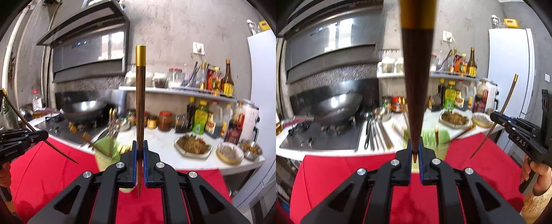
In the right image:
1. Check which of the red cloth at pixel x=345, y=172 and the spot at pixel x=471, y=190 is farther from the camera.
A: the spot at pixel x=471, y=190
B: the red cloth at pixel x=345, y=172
B
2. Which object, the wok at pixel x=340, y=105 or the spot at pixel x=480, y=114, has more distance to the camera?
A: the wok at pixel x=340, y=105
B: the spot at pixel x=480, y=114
B
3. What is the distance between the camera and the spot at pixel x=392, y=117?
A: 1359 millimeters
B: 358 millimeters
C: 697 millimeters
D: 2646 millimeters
C
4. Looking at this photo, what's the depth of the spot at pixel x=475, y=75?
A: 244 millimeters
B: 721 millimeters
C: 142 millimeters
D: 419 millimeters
B
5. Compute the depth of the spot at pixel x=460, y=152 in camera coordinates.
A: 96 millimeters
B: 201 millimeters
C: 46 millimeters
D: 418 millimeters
D
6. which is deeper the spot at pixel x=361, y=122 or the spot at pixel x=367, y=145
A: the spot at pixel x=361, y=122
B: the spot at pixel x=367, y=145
A
